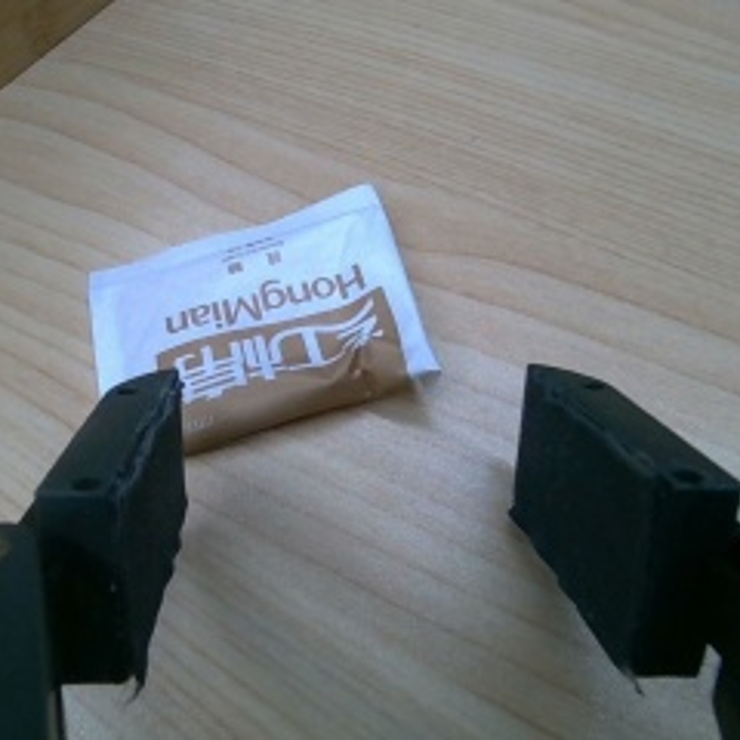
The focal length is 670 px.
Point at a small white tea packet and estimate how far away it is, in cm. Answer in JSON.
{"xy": [269, 309], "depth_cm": 12.5}
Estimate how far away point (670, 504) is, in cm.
6.2
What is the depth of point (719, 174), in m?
0.141
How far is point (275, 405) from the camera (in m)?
0.116
